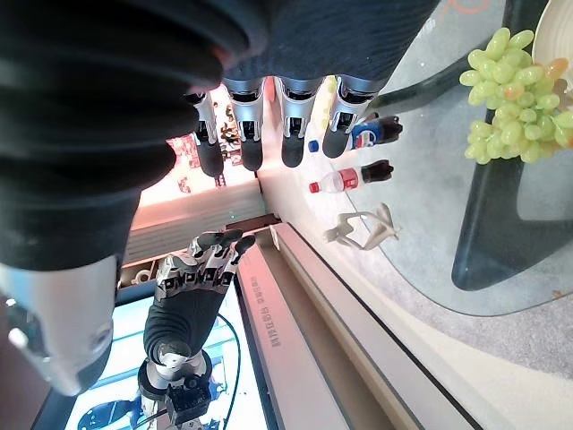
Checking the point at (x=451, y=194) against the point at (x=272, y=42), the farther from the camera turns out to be the point at (x=451, y=194).
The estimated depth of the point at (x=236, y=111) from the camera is 0.151 meters.
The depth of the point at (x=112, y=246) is 0.057 meters.
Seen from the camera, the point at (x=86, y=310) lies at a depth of 0.066 meters.
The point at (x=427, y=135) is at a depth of 0.613 meters.
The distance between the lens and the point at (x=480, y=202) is 0.536 meters.
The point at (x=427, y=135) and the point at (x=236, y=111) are 0.596 meters apart.
